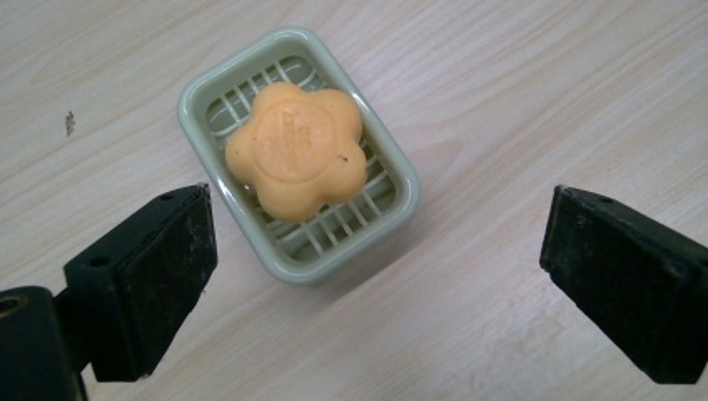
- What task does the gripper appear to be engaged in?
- Picking up or placing the soap
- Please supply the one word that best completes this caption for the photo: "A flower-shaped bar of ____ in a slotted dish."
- Soap
- How wide is the orange flower-shaped soap located at x=296, y=151 from the gripper's point of view?
- 2.6 in.
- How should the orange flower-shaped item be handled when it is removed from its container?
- It should be gripped gently on opposite sides and lifted straight up to clear the rim.
- how far is it the green soap dish located at x=393, y=221 to the orange flower-shaped soap located at x=296, y=151
- 2.1 in.
